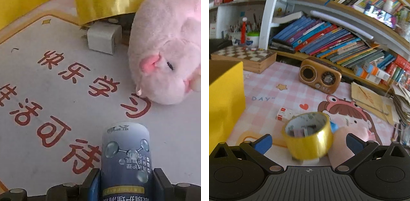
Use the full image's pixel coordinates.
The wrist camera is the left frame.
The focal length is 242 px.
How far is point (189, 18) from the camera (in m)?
0.180
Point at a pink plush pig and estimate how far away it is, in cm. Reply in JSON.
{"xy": [171, 47], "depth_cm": 17.7}
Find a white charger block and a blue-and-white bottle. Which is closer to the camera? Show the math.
White charger block: pixel (102, 37), depth ≈ 23.4 cm
Blue-and-white bottle: pixel (126, 178), depth ≈ 11.9 cm
Depths: 11.9 < 23.4
Answer: blue-and-white bottle
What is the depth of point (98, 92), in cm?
22.1
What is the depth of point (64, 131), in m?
0.196
